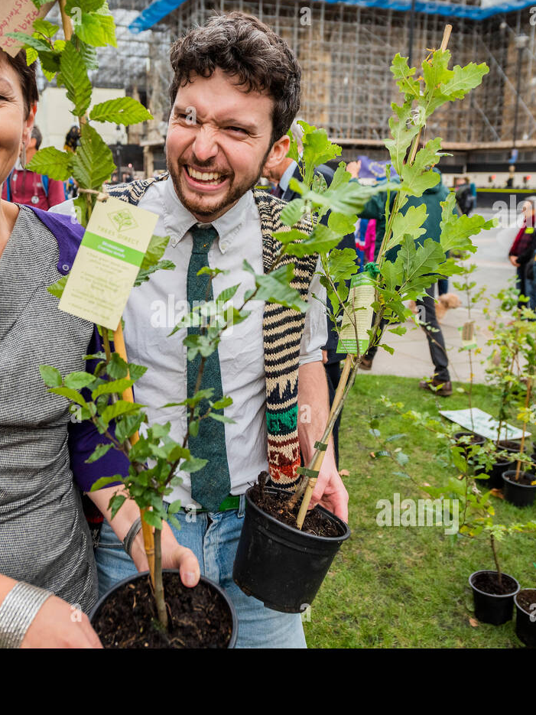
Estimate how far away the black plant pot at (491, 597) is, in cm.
317.8
